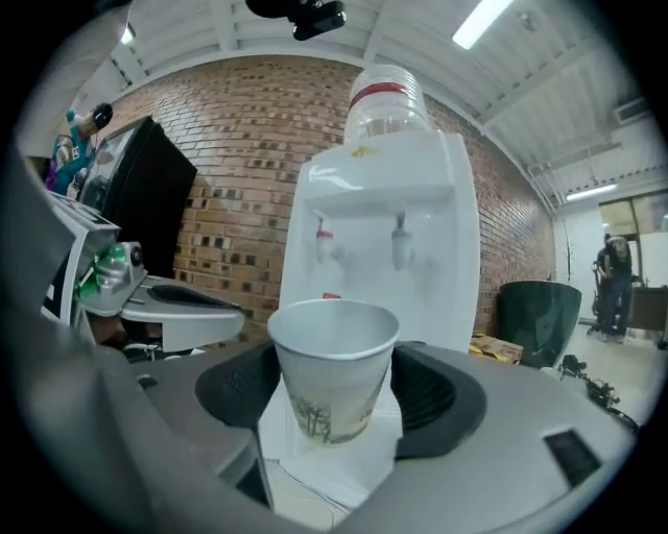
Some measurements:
[request] How much depth separates the cup @ (335, 365) from the surface at (472, 329)? (in centimetres) Reply in plain English.
[reply] Subtracting the depth of the cup @ (335, 365) from that of the surface at (472, 329) gives 8.1 cm.
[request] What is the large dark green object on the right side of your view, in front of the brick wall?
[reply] A big green planter pot.
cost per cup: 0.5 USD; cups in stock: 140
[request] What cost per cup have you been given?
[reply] The cost per cup is 0.5 USD.
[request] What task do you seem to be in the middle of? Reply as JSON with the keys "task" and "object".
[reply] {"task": "holding a cup in front of a water dispenser, probably to fill it", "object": "paper cup"}
[request] what is distance of the surface at (293, 155) to the camera
(in centimetres) Reply in plain English.
[reply] The distance from the camera to the surface at (293, 155) is 69.4 cm.
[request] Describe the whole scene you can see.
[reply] A pale paper cup sits between the gripper's jaws, facing a white water dispenser with two taps and a clear jug on top. Behind it is a brick wall, with a black cabinet-like object on the left and a large green pot on the right. A person in dark clothes stands in the background on the right, under a white ceiling with strip lights.
